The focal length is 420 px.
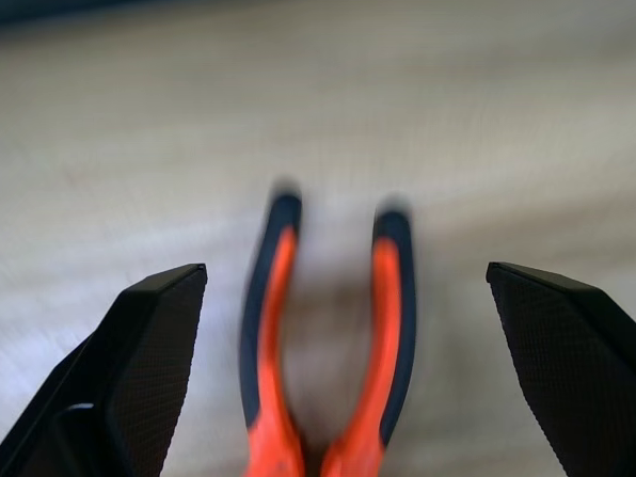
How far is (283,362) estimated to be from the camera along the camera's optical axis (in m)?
0.154

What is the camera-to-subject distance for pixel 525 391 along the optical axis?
0.088 metres

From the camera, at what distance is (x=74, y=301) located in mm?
160

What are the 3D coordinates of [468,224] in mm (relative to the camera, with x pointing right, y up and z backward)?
(60, 6, -170)

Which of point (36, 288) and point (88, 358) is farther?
point (36, 288)

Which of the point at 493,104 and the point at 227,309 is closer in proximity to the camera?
the point at 227,309

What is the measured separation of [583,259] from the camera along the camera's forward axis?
0.167m

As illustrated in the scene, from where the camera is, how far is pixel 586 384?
7.0 cm

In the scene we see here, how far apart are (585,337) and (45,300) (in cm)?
17.6

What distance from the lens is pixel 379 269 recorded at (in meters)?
0.150

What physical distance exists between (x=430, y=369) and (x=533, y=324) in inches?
2.85

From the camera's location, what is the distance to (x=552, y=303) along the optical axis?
0.259ft

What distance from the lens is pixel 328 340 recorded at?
0.157 metres

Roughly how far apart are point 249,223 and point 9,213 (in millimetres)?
101

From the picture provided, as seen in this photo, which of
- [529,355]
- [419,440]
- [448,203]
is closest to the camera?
[529,355]

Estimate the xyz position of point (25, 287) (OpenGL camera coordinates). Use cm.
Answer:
(-11.6, -1.9, -16.1)

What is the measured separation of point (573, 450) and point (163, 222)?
5.87 inches

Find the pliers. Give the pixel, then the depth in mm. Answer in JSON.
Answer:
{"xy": [271, 350], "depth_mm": 148}
